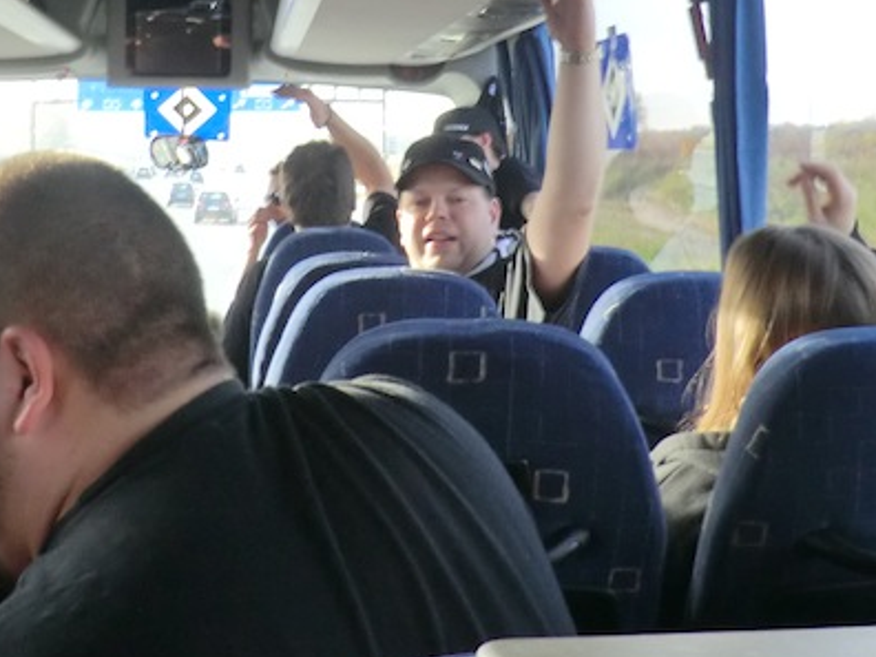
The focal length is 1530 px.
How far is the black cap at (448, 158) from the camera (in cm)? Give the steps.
Endpoints: (395, 181), (495, 185)
Real span: about 18.0 cm
Apparent span = sqrt((495 - 395)^2 + (185 - 181)^2) = 100 px
Depth = focal length * real span / apparent span = 1530 * 18.0 / 100 = 275.4 cm
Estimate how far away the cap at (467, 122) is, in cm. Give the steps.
Endpoints: (435, 121), (502, 130)
Real span: about 18.4 cm
Apparent span = sqrt((502 - 435)^2 + (130 - 121)^2) = 68 px
Depth = focal length * real span / apparent span = 1530 * 18.4 / 68 = 414.0 cm
